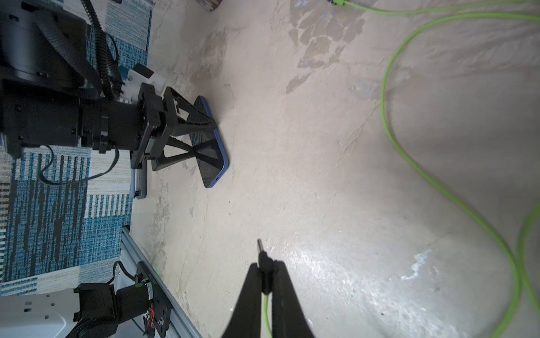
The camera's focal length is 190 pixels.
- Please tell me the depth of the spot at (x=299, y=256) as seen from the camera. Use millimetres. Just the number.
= 207
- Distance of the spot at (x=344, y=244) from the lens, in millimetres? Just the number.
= 177
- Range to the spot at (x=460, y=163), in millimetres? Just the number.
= 130
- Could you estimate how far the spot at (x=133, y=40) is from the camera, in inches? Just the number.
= 24.5
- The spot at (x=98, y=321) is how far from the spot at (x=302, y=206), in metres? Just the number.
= 0.454
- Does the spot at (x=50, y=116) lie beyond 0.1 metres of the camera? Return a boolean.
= True
